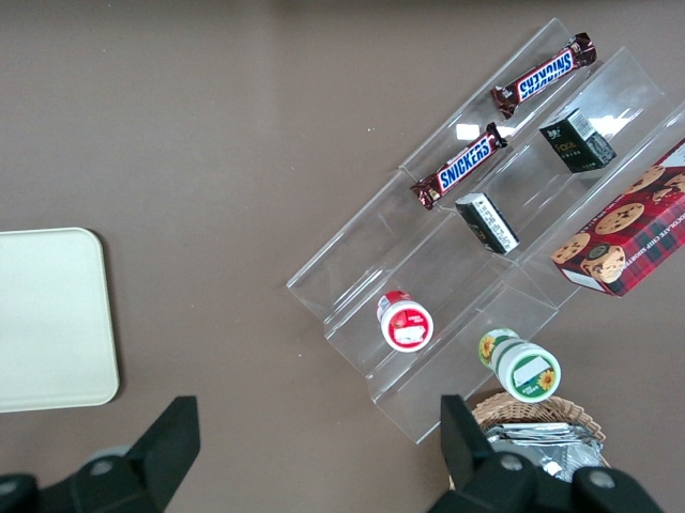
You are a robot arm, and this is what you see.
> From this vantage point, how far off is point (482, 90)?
~23.1 inches
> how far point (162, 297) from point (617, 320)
~26.2 inches
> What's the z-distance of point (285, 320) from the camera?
~24.4 inches
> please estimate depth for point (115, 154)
~23.0 inches
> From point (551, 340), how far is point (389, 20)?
~20.2 inches
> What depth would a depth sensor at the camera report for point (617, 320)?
~24.9 inches
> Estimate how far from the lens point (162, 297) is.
~24.0 inches
